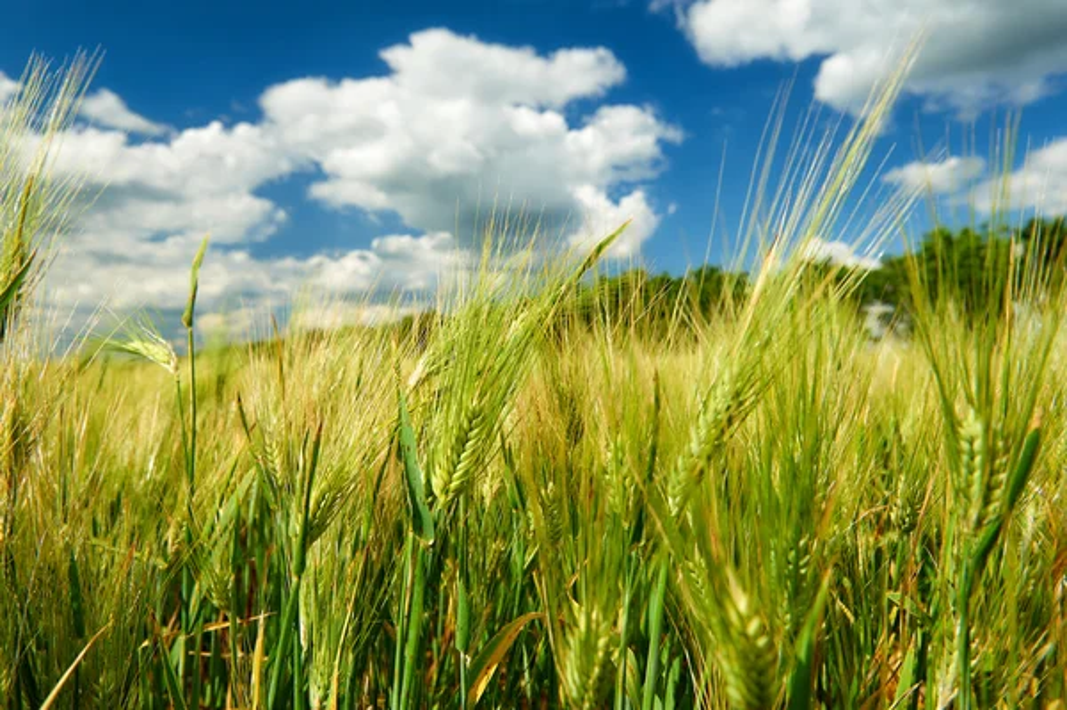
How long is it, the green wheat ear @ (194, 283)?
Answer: 7.5 centimeters
